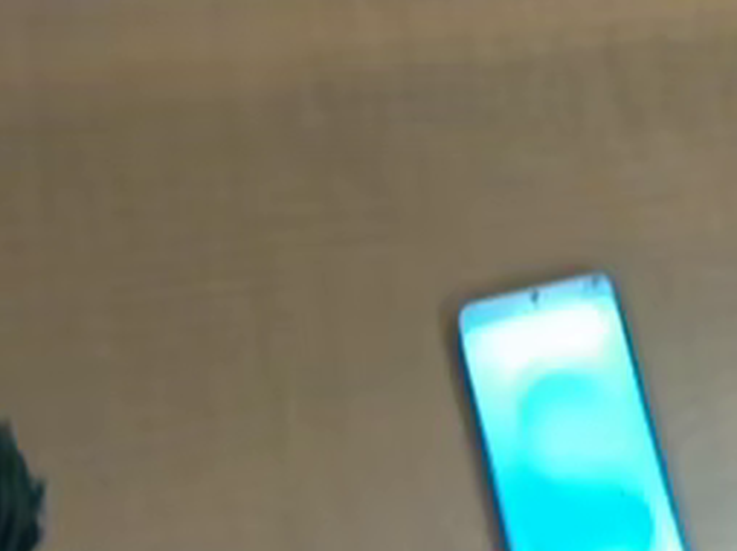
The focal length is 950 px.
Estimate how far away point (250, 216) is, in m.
0.415
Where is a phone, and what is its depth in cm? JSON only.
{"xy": [555, 392], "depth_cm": 41.0}
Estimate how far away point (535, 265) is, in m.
0.431
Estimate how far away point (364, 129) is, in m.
0.433
